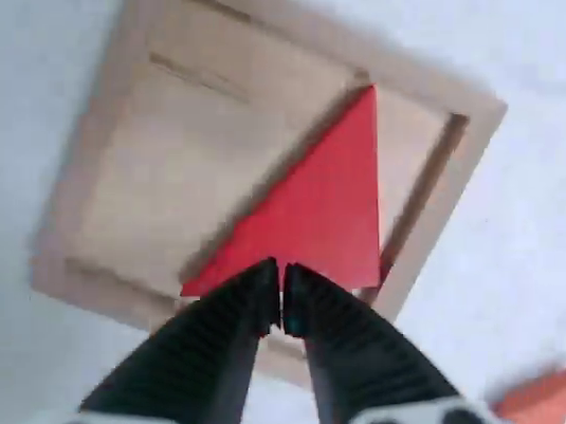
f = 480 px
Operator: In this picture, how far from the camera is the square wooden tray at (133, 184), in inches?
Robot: 6.4 inches
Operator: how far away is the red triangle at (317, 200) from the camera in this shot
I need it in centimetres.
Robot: 16.6 centimetres
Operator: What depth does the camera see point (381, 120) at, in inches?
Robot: 6.4 inches
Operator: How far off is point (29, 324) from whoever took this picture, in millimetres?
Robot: 182 millimetres
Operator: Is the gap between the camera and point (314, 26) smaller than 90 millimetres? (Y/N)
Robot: N
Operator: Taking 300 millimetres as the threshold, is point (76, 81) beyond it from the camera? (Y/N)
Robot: N
